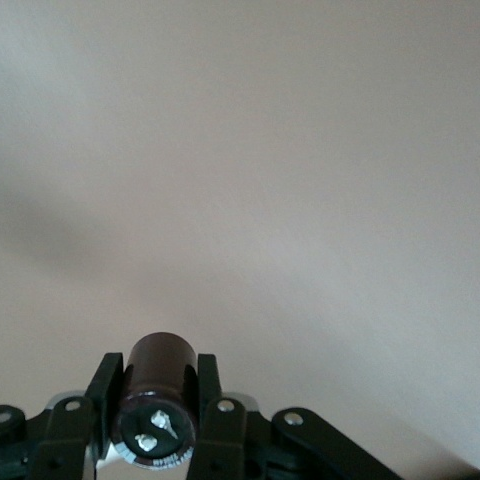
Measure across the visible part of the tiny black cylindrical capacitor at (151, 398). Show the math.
Real size ≈ 2.5 cm
Endpoints: (122, 392), (196, 409)
Size in the image = √((196 - 122)² + (409 - 392)²) = 76 px
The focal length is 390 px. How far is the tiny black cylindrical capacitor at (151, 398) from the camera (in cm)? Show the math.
Depth = focal length · real size / size in the image = 390 · 2.5 / 76 = 12.8 cm
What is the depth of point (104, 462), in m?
0.297
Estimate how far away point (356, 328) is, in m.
0.303
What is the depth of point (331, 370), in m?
0.306
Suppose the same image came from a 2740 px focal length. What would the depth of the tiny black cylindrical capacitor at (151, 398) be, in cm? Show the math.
Depth = focal length · real size / size in the image = 2740 · 2.5 / 76 = 90.1 cm
